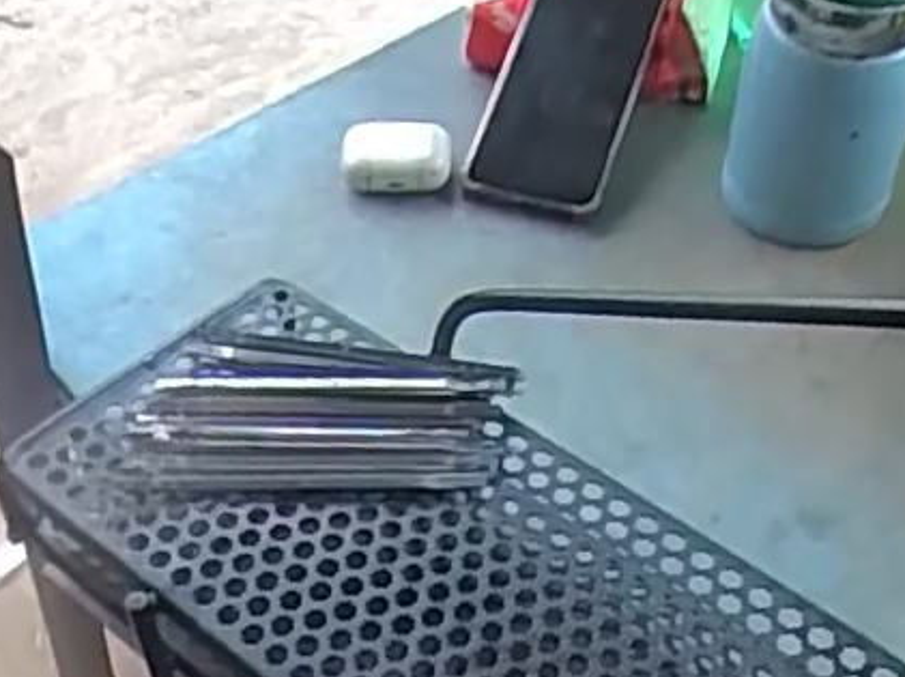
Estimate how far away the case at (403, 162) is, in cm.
69.8
